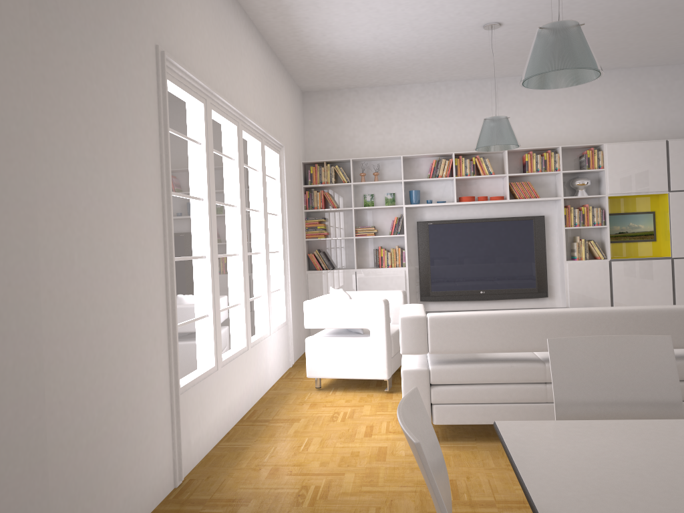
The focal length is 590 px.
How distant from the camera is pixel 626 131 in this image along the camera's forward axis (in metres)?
7.78

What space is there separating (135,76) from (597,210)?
6.18 metres

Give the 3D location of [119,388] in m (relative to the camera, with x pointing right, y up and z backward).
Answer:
(-1.05, -0.68, -2.79)

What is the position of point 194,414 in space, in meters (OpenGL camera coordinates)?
(-0.93, -1.07, -3.71)

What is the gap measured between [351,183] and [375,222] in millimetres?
651

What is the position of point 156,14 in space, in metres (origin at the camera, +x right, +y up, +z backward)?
(-1.07, 1.32, -3.41)

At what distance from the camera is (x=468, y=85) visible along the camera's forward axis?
8.01 metres

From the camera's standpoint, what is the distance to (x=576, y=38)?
10.9 ft

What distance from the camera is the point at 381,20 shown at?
5.74 m

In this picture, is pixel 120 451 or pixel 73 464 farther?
pixel 120 451

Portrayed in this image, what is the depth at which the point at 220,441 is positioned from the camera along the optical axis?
4165mm

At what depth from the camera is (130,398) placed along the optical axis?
290 centimetres

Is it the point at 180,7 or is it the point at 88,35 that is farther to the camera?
the point at 180,7

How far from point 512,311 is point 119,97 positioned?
106 inches

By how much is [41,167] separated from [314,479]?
224cm

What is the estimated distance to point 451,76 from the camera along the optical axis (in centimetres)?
780

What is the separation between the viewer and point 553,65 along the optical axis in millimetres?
3277

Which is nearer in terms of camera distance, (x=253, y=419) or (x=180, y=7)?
(x=180, y=7)

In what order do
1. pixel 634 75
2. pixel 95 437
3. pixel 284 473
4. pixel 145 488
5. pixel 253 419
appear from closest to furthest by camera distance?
pixel 95 437 < pixel 145 488 < pixel 284 473 < pixel 253 419 < pixel 634 75

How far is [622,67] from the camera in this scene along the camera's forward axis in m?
7.74

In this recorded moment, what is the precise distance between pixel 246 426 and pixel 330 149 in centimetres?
464

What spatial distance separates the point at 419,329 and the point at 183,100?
7.12 feet

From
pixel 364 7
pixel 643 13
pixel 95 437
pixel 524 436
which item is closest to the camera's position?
pixel 524 436
